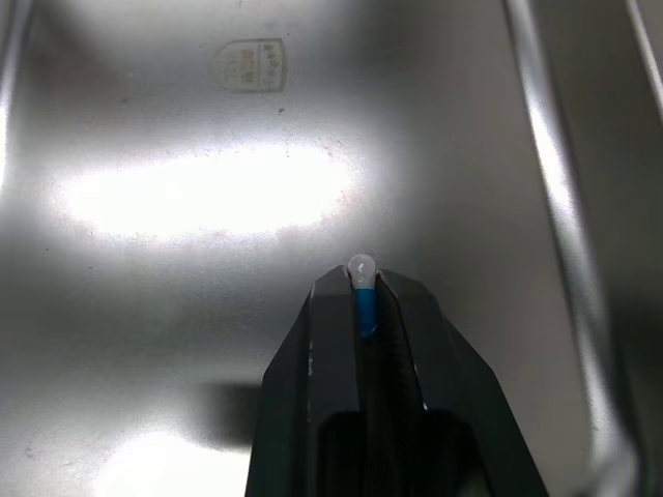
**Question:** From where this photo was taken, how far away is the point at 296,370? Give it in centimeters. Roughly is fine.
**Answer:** I'd estimate 7 centimeters.

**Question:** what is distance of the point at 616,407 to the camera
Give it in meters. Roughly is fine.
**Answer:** The camera is 0.09 meters from the point at 616,407.

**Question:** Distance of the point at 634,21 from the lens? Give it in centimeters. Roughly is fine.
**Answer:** Estimated at 10 centimeters.

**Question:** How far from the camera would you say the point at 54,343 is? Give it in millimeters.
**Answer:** Looks like 99 millimeters.

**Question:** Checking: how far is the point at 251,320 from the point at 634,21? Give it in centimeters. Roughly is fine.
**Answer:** That's roughly 12 centimeters.

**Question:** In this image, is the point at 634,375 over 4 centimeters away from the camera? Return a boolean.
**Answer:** True

